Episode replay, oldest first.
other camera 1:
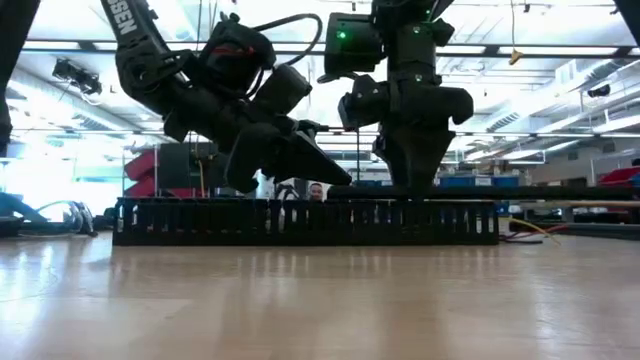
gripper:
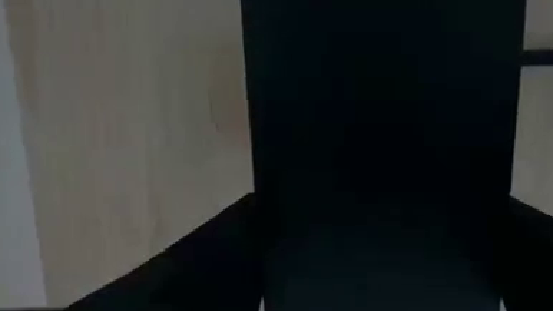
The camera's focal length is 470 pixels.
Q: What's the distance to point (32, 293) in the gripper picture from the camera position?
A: ~7.9 in
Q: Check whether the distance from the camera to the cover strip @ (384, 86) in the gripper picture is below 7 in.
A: yes
